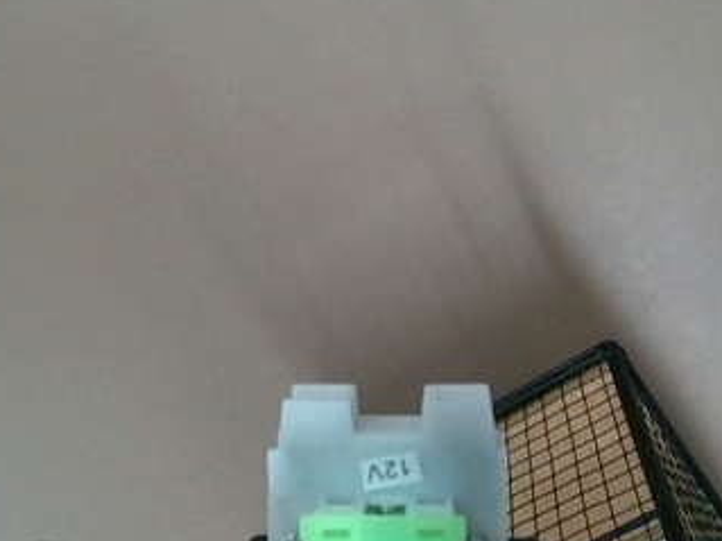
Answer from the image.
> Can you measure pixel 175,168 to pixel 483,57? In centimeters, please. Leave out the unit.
17.7
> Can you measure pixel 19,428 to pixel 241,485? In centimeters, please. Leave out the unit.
14.1
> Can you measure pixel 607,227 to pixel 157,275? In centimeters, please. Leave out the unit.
25.7
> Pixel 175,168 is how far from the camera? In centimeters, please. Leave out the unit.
49.0
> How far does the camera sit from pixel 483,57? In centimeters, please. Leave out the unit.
45.2
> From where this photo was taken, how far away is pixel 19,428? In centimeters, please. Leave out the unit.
56.6
